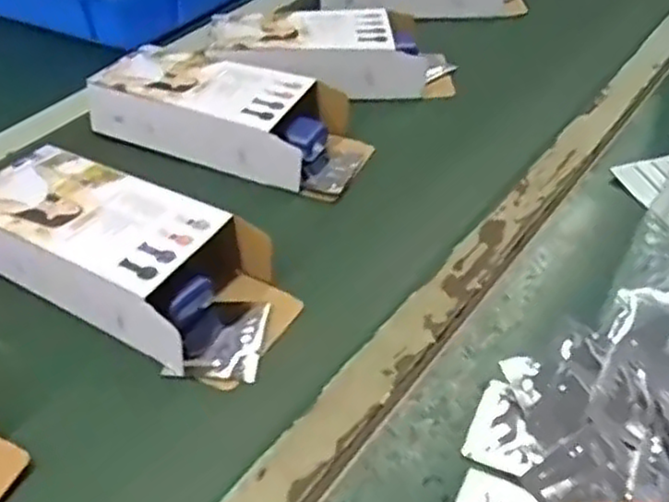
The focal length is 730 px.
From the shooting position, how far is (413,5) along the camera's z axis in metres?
0.85

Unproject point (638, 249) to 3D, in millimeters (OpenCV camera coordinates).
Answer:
(202, -1, 490)

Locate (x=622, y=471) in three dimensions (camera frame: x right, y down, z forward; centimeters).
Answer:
(15.8, 12.1, 40.5)

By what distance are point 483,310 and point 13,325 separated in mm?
337

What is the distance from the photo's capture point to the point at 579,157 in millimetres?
650

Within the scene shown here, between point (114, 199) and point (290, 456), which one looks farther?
point (114, 199)

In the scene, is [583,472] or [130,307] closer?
[583,472]

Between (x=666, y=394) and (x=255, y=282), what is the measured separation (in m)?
0.29

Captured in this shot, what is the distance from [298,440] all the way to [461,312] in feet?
0.50

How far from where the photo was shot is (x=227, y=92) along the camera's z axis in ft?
2.15

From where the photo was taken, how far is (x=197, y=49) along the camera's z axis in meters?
0.72

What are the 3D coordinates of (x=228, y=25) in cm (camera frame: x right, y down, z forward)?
(-10.8, -22.9, 74.3)

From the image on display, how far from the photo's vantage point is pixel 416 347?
49.3 centimetres

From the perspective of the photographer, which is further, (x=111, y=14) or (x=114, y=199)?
(x=111, y=14)

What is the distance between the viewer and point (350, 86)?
0.75 meters

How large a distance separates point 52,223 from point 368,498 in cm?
29.2

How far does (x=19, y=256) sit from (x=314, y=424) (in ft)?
0.81

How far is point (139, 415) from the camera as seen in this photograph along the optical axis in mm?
541

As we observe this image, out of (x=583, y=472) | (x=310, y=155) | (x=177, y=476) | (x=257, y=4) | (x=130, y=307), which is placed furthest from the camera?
(x=257, y=4)

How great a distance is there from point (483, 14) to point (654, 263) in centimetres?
46.3

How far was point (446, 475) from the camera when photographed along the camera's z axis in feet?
1.39

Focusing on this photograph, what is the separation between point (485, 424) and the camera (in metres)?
0.45

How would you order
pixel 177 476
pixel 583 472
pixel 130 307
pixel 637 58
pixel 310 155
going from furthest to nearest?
pixel 637 58 → pixel 310 155 → pixel 177 476 → pixel 130 307 → pixel 583 472
